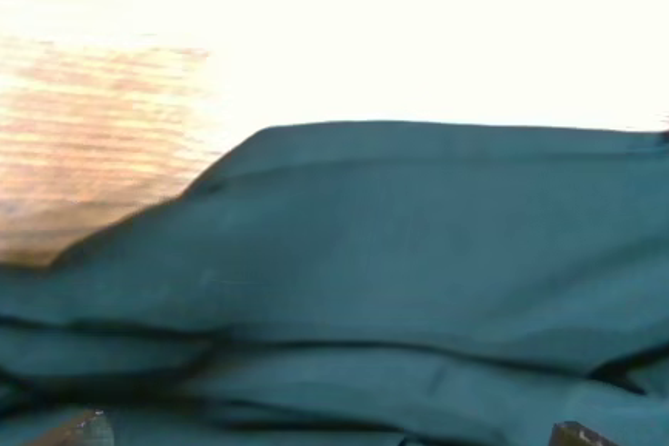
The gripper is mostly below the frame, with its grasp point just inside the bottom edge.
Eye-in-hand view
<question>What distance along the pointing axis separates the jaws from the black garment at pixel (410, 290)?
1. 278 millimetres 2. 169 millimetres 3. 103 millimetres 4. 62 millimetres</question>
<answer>2</answer>
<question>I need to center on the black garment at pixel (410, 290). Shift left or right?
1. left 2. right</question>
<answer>2</answer>
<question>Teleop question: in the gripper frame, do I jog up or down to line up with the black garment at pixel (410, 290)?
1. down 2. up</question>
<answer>1</answer>
